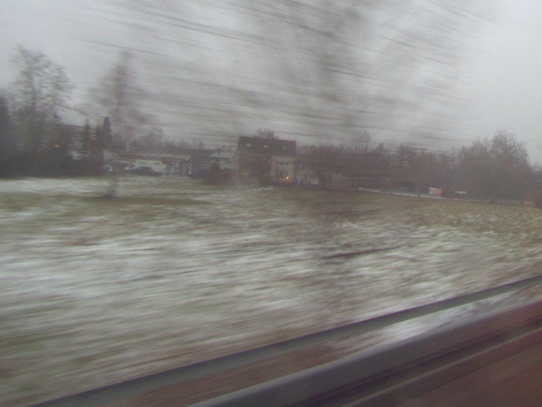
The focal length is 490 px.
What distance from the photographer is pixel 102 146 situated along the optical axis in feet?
23.9

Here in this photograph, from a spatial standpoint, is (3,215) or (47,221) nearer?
(47,221)

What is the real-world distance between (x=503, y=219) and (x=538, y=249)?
2372cm

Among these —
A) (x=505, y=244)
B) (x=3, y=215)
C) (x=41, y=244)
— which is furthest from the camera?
(x=3, y=215)

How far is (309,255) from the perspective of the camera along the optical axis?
20.3m

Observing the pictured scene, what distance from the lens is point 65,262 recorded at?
17.0m

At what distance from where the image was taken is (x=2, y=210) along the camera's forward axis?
30115mm

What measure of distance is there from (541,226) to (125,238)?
3587cm

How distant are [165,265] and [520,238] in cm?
2366

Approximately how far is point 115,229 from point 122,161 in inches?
717

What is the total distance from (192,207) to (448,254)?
57.8 ft

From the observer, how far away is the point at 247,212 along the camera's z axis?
7.86 metres

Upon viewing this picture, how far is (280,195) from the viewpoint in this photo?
21.3ft

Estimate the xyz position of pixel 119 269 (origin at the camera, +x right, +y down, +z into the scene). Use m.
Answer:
(-4.66, 1.98, 16.29)

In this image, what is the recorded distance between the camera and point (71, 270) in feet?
52.5

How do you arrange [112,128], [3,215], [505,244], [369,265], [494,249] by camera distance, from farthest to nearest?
[3,215] → [505,244] → [494,249] → [369,265] → [112,128]

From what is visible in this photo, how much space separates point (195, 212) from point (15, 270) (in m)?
9.72

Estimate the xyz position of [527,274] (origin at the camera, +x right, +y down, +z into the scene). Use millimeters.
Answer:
(9923, 2675, 18172)

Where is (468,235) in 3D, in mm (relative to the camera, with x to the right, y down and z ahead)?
(12663, 1992, 30386)

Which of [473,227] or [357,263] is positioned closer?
[357,263]

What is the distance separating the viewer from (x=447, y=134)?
326 inches

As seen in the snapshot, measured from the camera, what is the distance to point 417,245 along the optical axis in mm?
24366

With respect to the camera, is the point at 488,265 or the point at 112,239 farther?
the point at 112,239
